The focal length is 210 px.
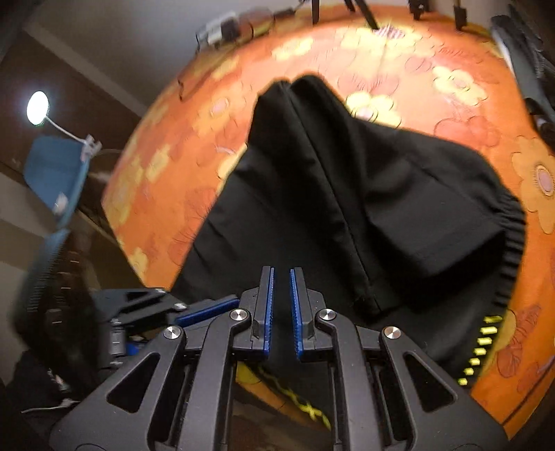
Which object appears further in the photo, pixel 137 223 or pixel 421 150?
pixel 137 223

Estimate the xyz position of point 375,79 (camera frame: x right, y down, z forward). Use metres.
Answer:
(0.101, -0.147, 0.173)

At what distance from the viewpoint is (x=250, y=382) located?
0.133 metres

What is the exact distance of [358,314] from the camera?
0.116m

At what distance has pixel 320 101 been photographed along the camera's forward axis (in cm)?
13.4

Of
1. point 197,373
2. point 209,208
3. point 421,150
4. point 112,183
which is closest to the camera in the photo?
point 197,373

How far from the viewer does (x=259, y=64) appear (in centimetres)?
27.1

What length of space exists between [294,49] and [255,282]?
321 mm

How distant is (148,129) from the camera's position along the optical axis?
0.396 metres

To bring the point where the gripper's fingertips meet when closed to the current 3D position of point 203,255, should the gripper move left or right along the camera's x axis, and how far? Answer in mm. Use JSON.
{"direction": "left", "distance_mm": 66}

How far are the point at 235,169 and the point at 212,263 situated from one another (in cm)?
8.7

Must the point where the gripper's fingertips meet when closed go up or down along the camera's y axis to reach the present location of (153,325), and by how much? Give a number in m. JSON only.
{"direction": "down", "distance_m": 0.042}

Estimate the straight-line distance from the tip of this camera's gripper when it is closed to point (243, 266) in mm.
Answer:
43

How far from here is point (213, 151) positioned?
23.5 cm

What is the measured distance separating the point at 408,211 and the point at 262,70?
27.7 centimetres

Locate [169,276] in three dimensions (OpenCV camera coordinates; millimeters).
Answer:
(-117, 61, 204)

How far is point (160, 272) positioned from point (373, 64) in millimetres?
343

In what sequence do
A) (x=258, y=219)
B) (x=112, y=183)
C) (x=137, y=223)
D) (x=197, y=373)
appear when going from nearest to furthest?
(x=197, y=373)
(x=258, y=219)
(x=137, y=223)
(x=112, y=183)

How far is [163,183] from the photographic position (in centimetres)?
26.8

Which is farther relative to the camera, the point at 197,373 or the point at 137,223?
the point at 137,223

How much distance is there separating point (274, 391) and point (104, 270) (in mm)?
1261

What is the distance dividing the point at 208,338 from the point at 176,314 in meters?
0.091

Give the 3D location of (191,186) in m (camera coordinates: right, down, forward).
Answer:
(-0.102, -0.039, 0.233)

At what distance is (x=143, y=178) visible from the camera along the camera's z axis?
0.313 m

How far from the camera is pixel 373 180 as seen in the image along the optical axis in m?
0.127

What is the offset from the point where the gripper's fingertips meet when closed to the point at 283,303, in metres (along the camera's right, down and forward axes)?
(0.002, 0.021, 0.011)

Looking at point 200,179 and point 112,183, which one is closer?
point 200,179
